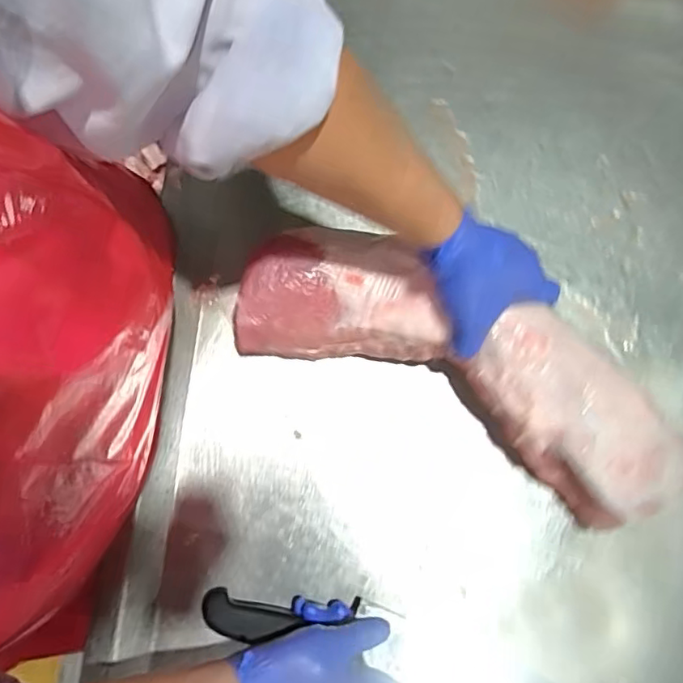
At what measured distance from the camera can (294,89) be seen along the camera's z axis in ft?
0.992

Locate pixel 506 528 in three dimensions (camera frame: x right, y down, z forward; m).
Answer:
(0.153, 0.173, 0.514)

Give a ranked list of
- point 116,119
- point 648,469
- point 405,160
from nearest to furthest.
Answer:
point 116,119 → point 405,160 → point 648,469

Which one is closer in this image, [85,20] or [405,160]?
[85,20]

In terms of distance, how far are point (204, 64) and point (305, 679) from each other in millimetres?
440

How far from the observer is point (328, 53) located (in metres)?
0.305

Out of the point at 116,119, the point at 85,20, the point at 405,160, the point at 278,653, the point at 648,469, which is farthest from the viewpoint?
the point at 648,469

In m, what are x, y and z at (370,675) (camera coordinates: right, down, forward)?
(0.023, 0.269, 0.441)

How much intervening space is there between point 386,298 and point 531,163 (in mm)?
245

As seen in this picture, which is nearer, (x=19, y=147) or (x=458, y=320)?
(x=19, y=147)

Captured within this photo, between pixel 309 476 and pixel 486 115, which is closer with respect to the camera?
pixel 309 476

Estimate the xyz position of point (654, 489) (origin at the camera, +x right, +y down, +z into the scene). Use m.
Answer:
(0.258, 0.123, 0.460)

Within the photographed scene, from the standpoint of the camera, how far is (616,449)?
458mm

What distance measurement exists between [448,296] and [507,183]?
0.224 m

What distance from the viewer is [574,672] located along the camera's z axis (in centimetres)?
48.1

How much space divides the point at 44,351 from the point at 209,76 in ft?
0.550

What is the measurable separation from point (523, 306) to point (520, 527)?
0.672ft

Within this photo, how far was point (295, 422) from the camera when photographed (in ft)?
1.731

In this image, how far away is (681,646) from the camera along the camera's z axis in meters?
0.483

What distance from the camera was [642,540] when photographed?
1.675 ft

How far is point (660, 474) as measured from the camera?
0.461 metres

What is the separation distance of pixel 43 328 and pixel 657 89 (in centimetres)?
65.3

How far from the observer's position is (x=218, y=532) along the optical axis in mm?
500
